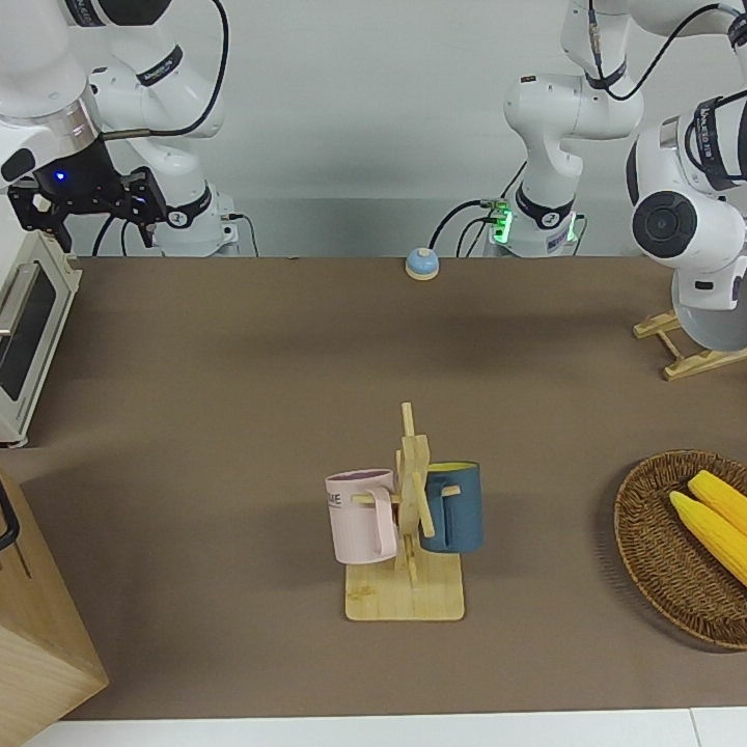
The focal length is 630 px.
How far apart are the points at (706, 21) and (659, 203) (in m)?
0.241
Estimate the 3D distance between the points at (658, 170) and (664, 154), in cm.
2.2
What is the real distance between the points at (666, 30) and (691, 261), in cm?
30.3
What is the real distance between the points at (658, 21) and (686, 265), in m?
0.310
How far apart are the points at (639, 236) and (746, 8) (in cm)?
26.8
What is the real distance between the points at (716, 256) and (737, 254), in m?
0.038
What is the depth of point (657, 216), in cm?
70.1
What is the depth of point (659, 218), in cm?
70.0
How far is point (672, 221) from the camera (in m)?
0.690
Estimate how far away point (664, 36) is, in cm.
80.4
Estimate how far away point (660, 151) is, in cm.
72.4
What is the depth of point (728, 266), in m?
0.780
